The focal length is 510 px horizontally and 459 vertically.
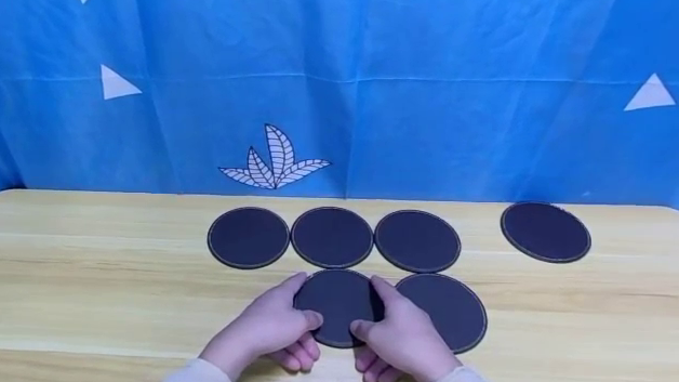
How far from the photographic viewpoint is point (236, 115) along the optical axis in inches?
24.67

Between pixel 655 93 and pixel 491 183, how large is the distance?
22.0cm

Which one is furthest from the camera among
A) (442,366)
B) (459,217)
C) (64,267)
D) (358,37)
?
(459,217)

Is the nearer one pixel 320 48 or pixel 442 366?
pixel 442 366

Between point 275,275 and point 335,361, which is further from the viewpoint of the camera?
point 275,275

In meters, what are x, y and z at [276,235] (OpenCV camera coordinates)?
(-0.087, 0.066, 0.689)

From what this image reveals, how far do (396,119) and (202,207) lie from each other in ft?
0.996

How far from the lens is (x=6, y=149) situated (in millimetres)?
671

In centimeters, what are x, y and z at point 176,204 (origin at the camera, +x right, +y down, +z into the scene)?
(-23.6, 2.2, 71.8)

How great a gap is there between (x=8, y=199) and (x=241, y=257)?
372 mm

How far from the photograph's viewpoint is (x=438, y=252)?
2.266 ft

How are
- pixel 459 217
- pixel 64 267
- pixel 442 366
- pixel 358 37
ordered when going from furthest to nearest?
pixel 459 217
pixel 64 267
pixel 358 37
pixel 442 366

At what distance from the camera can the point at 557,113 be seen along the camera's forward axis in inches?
25.77

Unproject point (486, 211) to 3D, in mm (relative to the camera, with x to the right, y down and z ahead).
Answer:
(201, 29, 752)

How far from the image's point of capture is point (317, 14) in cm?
52.9

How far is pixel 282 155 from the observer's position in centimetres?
69.0

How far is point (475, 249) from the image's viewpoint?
27.42 inches

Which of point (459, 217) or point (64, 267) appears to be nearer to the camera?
point (64, 267)

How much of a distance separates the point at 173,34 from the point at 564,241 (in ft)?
1.868

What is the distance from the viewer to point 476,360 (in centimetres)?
59.1

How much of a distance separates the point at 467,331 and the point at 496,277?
94 millimetres

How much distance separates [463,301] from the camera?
643 millimetres

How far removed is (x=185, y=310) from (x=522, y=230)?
1.493 feet
